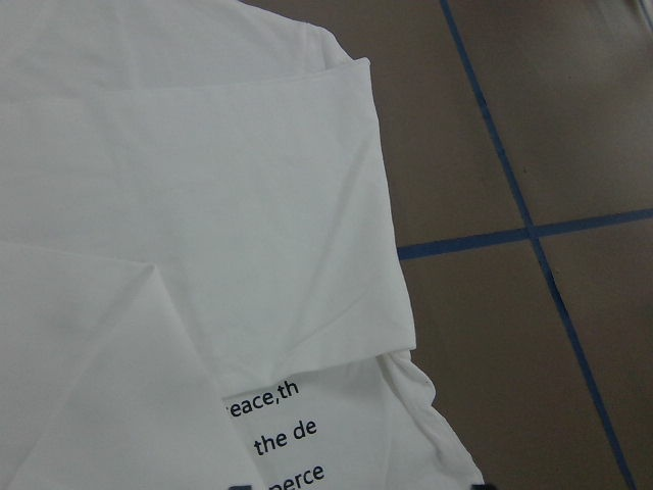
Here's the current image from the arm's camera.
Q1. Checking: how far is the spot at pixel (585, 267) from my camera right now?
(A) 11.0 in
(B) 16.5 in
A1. (B) 16.5 in

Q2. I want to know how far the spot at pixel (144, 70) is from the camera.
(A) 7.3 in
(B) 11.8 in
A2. (B) 11.8 in

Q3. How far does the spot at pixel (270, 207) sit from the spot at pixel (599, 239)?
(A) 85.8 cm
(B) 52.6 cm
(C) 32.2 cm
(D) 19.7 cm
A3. (C) 32.2 cm

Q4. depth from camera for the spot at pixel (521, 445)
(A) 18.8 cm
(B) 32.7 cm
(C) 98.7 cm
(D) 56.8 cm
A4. (B) 32.7 cm

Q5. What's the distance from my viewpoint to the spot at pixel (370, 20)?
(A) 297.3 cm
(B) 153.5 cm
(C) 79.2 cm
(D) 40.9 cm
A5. (D) 40.9 cm

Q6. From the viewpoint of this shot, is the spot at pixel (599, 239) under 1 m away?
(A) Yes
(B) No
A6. (A) Yes

